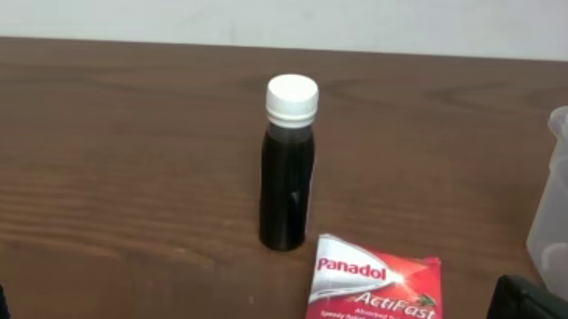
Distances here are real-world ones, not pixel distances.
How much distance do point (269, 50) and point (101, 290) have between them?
37.6 cm

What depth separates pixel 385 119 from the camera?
0.485m

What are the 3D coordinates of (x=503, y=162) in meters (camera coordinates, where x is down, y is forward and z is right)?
(0.002, 0.438, 0.181)

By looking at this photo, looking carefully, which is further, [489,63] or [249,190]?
[489,63]

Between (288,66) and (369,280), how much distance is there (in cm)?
34.1

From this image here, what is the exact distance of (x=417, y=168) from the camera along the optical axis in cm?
42.5

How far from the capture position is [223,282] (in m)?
0.315

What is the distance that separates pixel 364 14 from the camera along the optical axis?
22.95 inches

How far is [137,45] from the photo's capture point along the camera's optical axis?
598 millimetres

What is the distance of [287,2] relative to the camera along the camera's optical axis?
0.574 meters

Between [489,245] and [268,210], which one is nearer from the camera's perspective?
[268,210]

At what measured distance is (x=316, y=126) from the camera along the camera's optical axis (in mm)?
468

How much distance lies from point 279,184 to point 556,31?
0.450m

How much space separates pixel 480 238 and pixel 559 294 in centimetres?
5.7

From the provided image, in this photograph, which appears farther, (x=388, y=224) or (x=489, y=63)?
(x=489, y=63)

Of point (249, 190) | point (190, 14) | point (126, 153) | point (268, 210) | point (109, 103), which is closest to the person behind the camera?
point (268, 210)

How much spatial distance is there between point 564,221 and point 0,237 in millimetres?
355

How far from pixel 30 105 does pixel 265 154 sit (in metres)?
0.293

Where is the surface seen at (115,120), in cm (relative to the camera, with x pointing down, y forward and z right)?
(-3.6, 46.0, -15.8)

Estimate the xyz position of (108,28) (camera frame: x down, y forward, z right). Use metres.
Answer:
(-0.161, 0.596, -0.217)

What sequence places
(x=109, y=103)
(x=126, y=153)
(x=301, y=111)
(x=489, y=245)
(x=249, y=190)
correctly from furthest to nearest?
(x=109, y=103) > (x=126, y=153) > (x=249, y=190) > (x=489, y=245) > (x=301, y=111)

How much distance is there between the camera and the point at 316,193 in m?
0.390

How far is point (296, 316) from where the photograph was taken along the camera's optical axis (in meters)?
0.299
